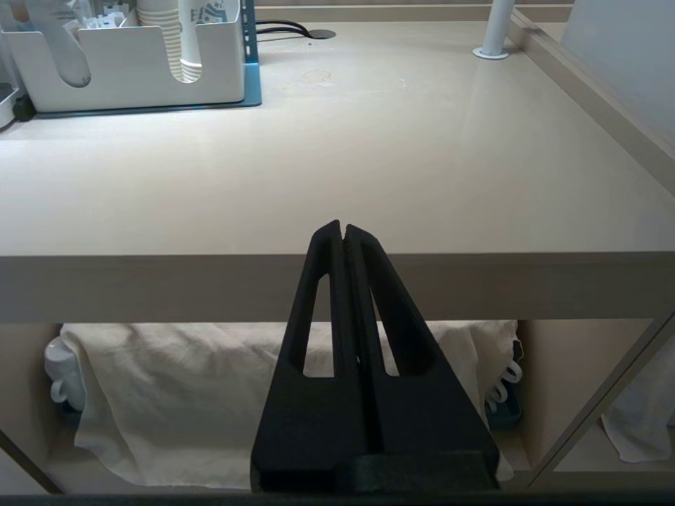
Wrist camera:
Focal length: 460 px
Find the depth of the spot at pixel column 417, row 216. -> 44.1 cm.
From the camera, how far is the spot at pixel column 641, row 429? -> 79.3 cm.
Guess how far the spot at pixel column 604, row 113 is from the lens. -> 58.7 cm.
